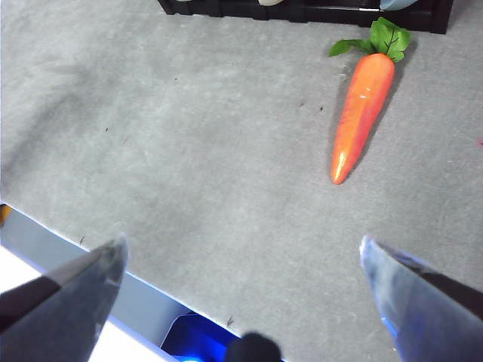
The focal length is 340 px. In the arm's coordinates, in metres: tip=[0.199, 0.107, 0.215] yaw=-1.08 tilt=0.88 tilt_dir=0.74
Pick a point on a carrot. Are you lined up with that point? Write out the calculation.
Carrot: at (389, 39)
Where the gripper would land if lowered straight down: (308, 308)
Error right in the image ≈ 0.109 m
Error up in the image ≈ 0.261 m
Image right, in the arm's axes = (cos(yaw), sin(yaw)) = (cos(-1.08), sin(-1.08)) = (0.471, -0.882)
Image up, in the arm's axes = (-sin(yaw), cos(yaw)) = (0.882, 0.471)
Move = error right × image right + error up × image up = 0.109 × (0.471, -0.882) + 0.261 × (0.882, 0.471) = (0.282, 0.027) m
New position = tip + move = (0.199, 0.107) + (0.282, 0.027) = (0.481, 0.134) m
Distance to move = √(0.282² + 0.027²) = 0.283 m
Lined up (within 0.02 m)? 0.283 ≥ 0.02, so no
